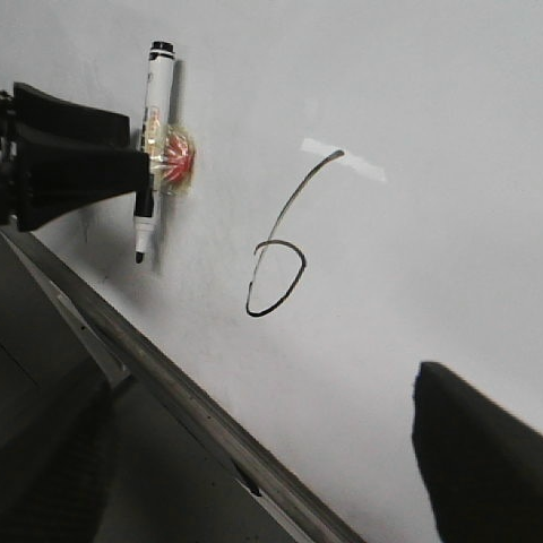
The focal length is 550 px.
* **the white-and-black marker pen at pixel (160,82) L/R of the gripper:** left
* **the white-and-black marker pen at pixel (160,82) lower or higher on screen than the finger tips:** higher
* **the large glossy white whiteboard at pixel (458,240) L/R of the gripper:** right
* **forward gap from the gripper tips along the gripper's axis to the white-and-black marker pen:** 26 cm
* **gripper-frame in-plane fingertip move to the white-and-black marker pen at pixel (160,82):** left: 6 cm, up: 5 cm
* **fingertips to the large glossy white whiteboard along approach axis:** 12 cm
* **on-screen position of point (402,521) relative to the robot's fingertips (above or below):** below
